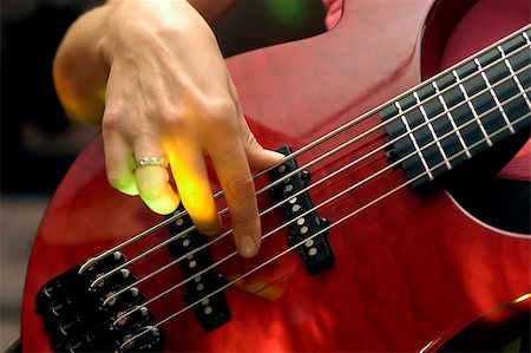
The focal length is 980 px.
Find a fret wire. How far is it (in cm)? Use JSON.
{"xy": [413, 139], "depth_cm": 68.4}
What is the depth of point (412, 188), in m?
0.68
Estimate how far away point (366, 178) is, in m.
0.69
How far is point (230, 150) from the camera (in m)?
0.62
